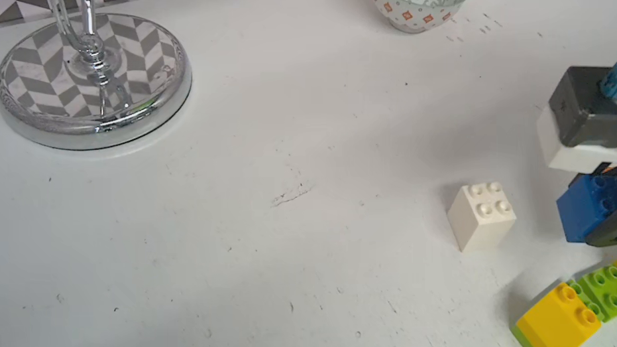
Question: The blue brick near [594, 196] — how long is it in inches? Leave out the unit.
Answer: 1.9

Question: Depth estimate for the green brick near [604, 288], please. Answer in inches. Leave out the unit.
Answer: 12.3

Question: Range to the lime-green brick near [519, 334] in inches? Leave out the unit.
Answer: 11.5

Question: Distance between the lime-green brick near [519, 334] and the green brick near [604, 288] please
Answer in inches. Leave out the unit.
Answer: 2.8

